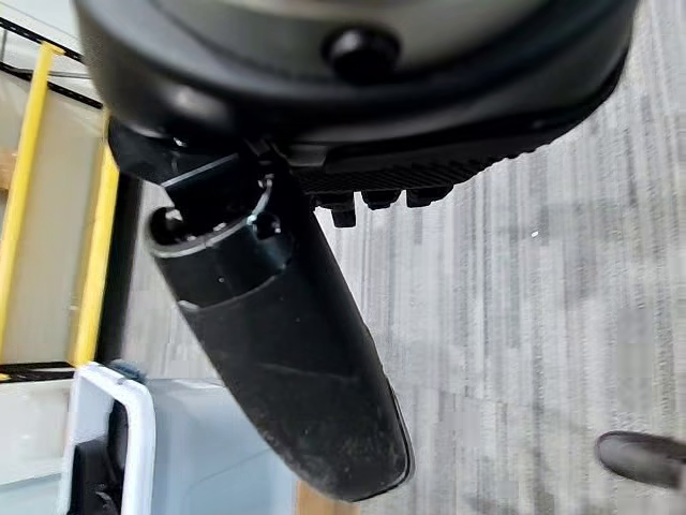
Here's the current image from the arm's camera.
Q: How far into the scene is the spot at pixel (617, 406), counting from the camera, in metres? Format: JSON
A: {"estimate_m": 0.447}
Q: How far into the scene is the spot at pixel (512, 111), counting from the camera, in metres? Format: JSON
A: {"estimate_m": 0.050}
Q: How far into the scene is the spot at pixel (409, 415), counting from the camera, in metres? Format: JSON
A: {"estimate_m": 0.664}
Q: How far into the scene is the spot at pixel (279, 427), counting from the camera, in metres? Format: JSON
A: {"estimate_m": 0.064}
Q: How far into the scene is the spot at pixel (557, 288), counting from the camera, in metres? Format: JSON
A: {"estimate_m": 0.515}
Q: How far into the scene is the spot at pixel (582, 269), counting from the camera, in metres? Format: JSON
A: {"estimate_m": 0.497}
